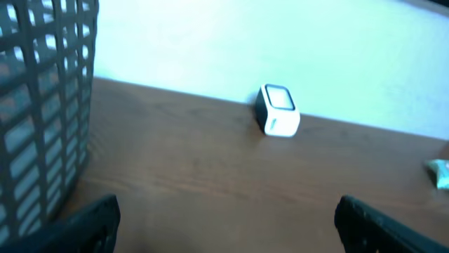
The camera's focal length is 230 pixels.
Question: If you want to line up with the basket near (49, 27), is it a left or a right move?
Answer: It's left for the basket.

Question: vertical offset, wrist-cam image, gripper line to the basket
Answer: I'd say 0.065 metres up.

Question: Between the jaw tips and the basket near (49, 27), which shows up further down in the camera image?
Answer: In the camera image, the jaw tips appear further down.

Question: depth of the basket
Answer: I'd say 0.153 metres.

